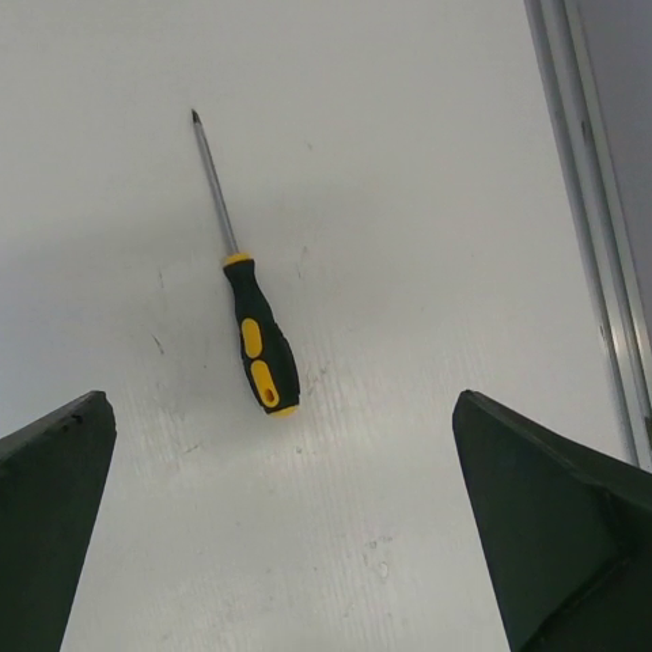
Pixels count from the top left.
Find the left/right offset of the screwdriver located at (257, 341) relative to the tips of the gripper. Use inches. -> Maybe 0.7in left.
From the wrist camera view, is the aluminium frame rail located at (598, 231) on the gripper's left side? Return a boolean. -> False
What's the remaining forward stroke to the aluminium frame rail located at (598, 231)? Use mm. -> The aluminium frame rail located at (598, 231) is 237mm ahead.
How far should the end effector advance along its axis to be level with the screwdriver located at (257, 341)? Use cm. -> 13.7cm from the fingertips.
